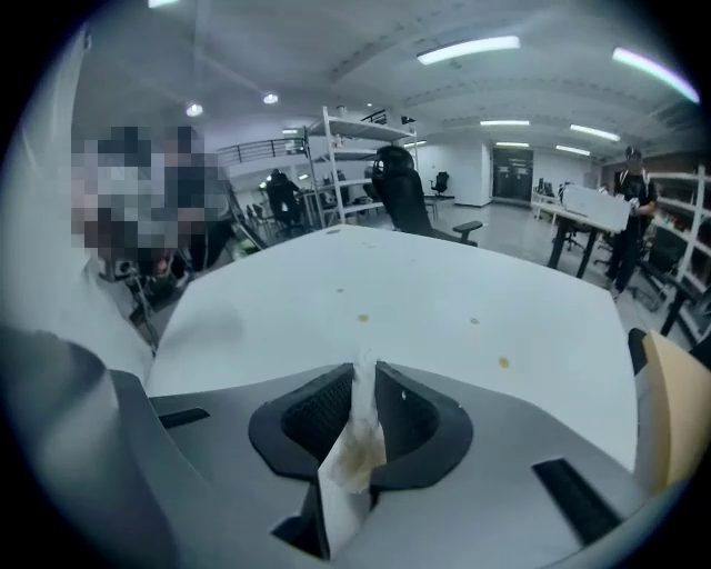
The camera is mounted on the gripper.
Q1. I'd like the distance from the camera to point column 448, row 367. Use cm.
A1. 12.0cm

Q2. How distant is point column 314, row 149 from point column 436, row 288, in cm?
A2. 279.1cm

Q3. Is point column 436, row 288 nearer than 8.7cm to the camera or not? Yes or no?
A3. no

